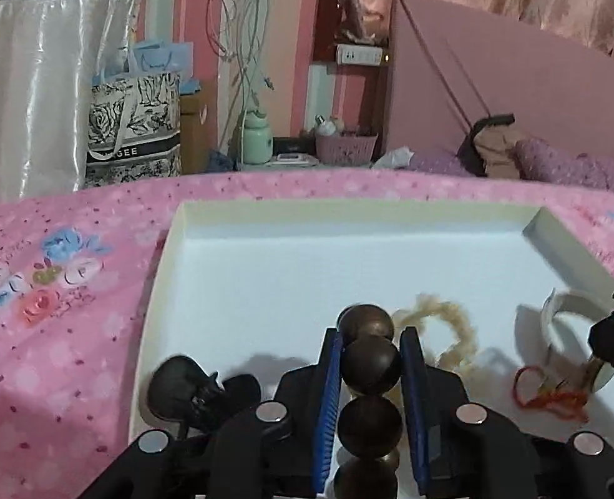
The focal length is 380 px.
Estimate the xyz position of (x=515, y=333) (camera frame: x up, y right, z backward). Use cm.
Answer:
(-5.8, 14.0, -23.1)

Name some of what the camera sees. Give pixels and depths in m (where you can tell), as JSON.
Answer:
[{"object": "white watch", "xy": [564, 305], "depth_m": 0.230}, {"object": "pink headboard", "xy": [526, 98], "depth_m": 1.150}, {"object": "white tray", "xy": [345, 223], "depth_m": 0.306}, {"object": "cream scrunchie", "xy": [448, 332]}, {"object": "brown wooden bead bracelet", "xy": [367, 413]}, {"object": "red knotted cord", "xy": [548, 398]}]

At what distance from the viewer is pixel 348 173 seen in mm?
392

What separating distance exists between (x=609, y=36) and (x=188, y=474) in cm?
194.1

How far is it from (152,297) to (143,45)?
1.055 m

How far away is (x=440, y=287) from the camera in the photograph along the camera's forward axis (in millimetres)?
269

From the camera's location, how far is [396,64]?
1.042 meters

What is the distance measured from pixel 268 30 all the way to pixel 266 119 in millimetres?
281

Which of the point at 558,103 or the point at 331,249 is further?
the point at 558,103

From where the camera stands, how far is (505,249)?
0.312m

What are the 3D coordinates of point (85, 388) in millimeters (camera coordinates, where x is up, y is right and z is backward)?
(-77, -129, -183)

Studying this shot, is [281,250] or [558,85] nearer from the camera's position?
[281,250]

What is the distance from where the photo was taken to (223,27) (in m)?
1.013

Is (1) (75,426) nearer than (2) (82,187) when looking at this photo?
Yes

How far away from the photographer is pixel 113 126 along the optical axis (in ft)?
2.262

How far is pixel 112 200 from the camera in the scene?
1.102 feet

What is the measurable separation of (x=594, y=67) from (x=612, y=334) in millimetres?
1656

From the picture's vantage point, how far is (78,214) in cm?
30.6
